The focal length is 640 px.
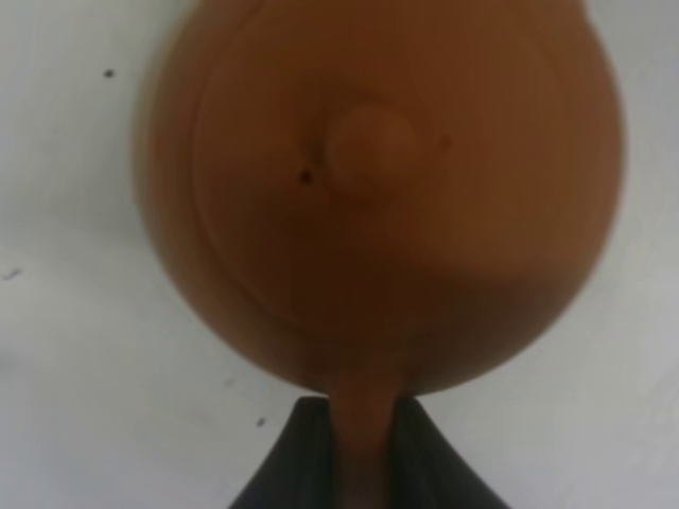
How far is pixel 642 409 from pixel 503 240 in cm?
7.5

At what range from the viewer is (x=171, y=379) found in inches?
8.16

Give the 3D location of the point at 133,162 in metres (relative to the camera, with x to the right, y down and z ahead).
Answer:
(-0.059, -0.027, 0.181)

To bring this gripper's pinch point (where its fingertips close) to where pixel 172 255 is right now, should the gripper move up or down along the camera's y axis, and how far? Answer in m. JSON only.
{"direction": "up", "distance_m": 0.031}

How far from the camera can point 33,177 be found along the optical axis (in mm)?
191

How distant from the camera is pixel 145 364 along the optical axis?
0.21 m

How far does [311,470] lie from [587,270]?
0.376 ft

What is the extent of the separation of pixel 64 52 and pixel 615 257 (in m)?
0.16

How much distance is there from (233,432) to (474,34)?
140 millimetres

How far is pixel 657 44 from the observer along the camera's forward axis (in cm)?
16.3

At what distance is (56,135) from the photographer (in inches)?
7.27

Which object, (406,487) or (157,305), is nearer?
(406,487)

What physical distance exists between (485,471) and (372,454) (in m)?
0.12

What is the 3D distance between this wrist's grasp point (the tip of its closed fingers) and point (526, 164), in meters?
0.08

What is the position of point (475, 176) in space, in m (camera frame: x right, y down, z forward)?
(0.033, -0.021, 0.162)

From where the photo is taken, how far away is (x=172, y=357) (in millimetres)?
205

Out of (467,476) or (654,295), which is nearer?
(467,476)

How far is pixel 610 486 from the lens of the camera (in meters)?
0.20

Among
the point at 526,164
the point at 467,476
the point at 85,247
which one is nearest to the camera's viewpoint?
the point at 467,476

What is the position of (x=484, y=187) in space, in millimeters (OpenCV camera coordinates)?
(35, -18, 162)

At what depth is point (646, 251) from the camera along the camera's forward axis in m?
0.18

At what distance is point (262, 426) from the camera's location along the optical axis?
0.21 metres

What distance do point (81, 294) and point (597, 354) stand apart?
15.8cm

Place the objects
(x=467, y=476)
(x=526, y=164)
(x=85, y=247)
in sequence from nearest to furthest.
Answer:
1. (x=467, y=476)
2. (x=526, y=164)
3. (x=85, y=247)

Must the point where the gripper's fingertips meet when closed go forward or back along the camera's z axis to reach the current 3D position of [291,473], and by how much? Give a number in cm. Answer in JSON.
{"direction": "back", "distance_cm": 3.2}

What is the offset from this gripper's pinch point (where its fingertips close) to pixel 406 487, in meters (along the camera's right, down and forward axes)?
(0.006, 0.004, -0.028)
